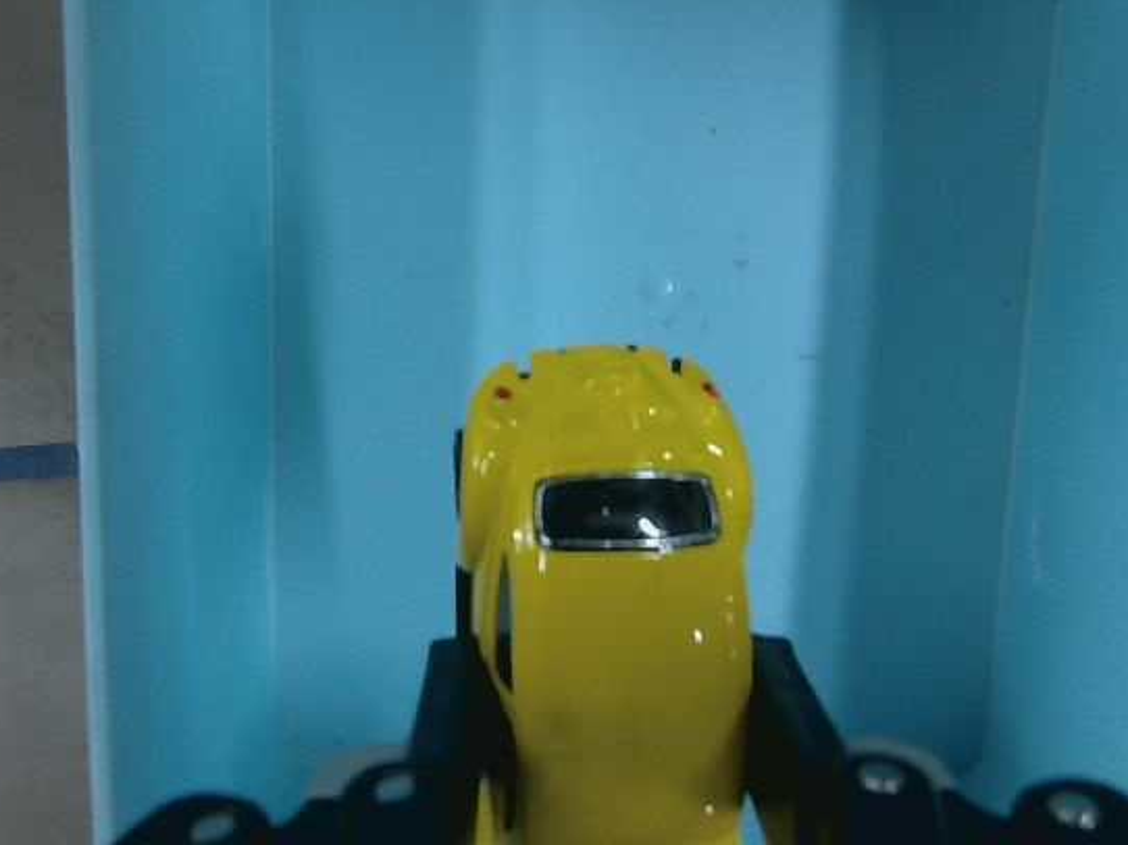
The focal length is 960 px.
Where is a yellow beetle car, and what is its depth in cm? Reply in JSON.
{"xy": [604, 471], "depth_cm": 13.7}
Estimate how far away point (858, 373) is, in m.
0.28
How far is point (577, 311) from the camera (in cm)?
27.5
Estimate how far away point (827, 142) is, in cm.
27.0
